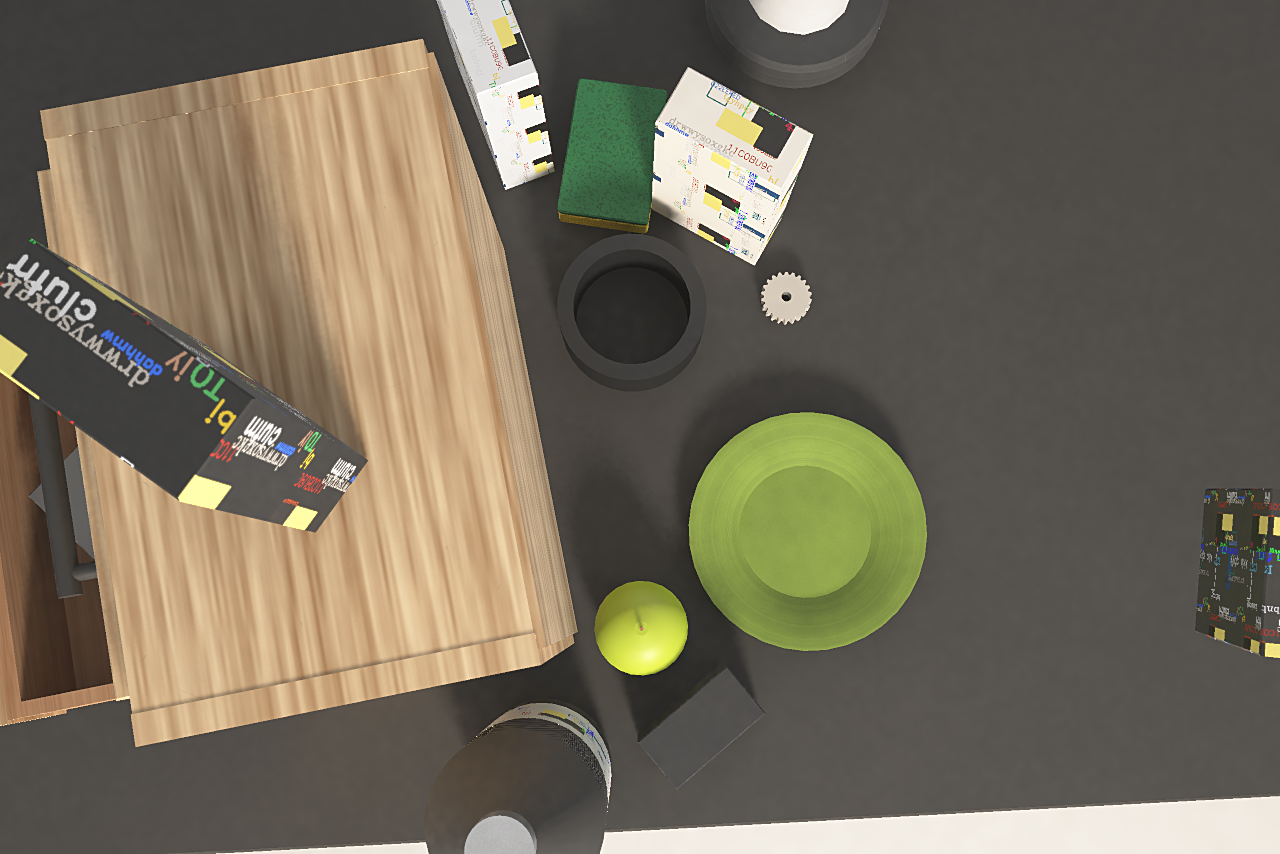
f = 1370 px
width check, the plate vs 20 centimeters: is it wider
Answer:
No
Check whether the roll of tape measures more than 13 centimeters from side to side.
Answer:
No
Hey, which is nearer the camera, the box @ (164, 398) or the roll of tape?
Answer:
The box
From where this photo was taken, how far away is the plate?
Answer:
91 centimeters
